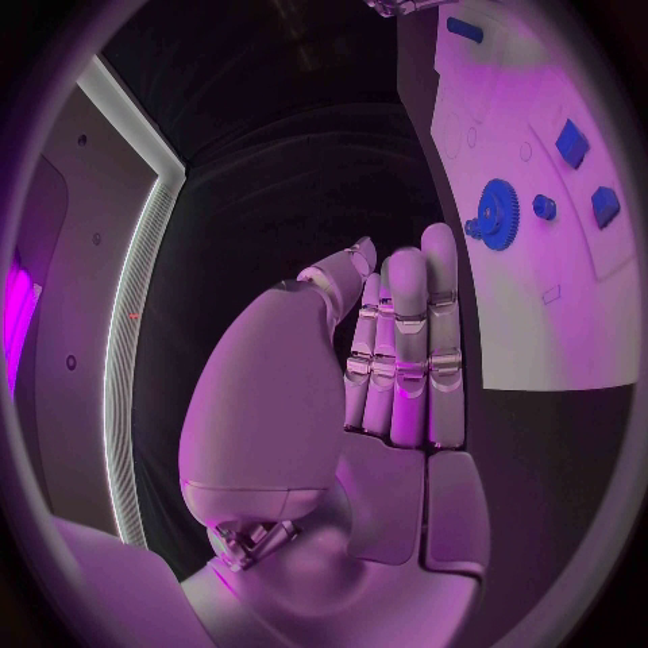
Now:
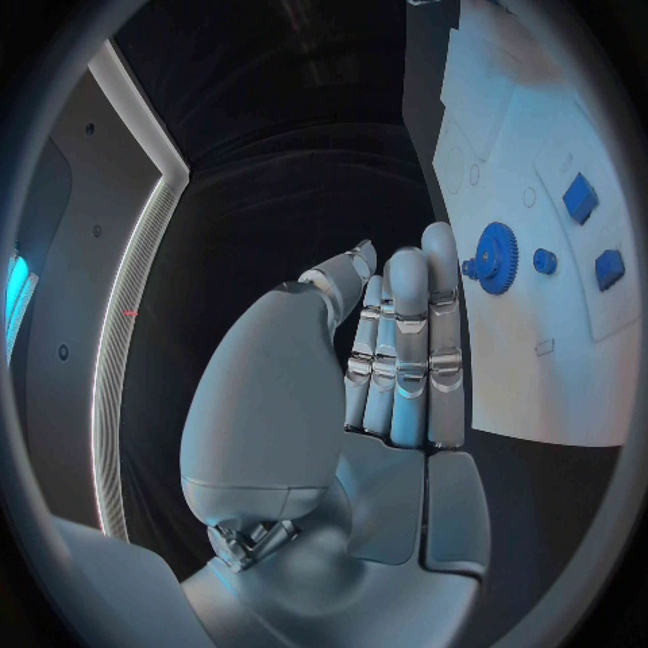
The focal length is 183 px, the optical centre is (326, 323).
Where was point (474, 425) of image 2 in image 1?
[484, 387]
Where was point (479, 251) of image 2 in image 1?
[481, 209]
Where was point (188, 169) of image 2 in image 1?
[184, 167]
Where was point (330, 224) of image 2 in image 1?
[330, 205]
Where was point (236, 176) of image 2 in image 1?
[233, 168]
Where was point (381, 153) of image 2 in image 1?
[377, 131]
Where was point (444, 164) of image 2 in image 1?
[442, 131]
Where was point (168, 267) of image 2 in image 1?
[170, 266]
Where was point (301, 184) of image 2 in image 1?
[299, 168]
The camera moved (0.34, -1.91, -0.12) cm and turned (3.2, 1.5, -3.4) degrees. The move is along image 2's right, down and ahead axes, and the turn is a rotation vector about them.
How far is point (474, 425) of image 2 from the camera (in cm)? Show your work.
Same point in image 1: (484, 387)
Lens distortion: too large to triangulate
Estimated depth: about 16.9 cm
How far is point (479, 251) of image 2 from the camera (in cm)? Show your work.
Same point in image 1: (481, 209)
Lens distortion: too large to triangulate
Estimated depth: about 14.8 cm
